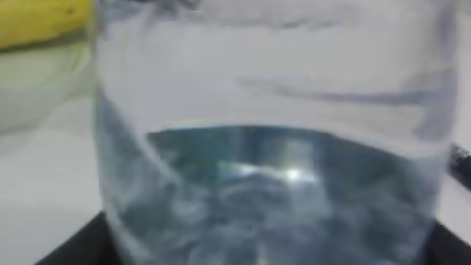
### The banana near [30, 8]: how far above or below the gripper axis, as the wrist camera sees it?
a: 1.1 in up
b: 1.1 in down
a: 1.1 in up

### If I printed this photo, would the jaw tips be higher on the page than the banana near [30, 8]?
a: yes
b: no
b: no

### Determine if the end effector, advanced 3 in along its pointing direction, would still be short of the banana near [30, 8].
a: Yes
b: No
a: Yes

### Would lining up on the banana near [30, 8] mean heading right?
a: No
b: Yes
a: No

